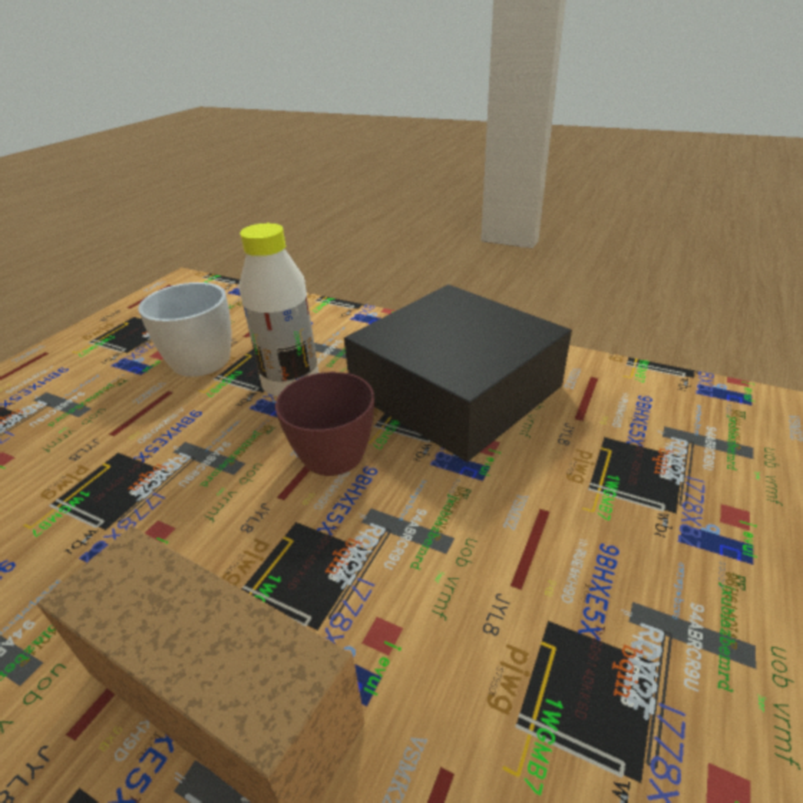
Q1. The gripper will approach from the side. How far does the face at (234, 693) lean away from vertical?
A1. 90°

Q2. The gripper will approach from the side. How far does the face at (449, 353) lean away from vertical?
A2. 90°

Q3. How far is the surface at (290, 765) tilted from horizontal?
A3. 90°

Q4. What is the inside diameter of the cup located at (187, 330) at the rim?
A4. 0.06 m

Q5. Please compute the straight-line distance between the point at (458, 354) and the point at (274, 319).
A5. 0.14 m

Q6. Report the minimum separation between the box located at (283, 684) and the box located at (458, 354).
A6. 0.18 m

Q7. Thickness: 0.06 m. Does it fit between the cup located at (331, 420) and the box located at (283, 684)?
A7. yes

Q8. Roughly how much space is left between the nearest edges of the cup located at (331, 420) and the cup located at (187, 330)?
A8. 0.12 m

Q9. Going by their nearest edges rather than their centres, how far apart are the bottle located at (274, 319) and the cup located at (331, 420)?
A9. 0.05 m

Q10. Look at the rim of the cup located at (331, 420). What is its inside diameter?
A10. 0.06 m

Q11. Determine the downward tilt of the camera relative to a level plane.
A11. 37°

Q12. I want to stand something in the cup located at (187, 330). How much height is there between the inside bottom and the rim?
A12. 0.06 m

